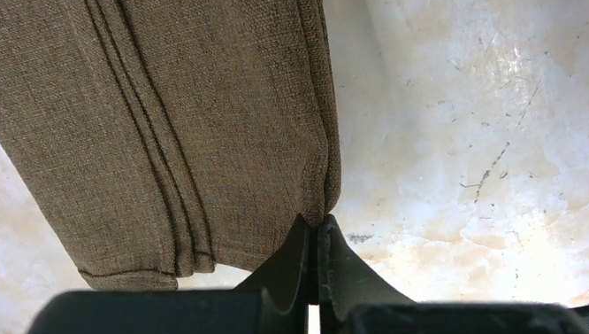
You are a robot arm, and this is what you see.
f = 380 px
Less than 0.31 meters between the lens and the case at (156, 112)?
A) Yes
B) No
A)
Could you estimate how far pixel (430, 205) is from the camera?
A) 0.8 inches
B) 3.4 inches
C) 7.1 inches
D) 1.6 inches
C)
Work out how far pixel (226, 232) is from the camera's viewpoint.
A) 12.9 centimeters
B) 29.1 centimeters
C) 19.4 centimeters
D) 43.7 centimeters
C)
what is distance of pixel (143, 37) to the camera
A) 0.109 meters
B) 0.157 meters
B)
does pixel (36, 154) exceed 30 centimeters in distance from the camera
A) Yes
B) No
B)
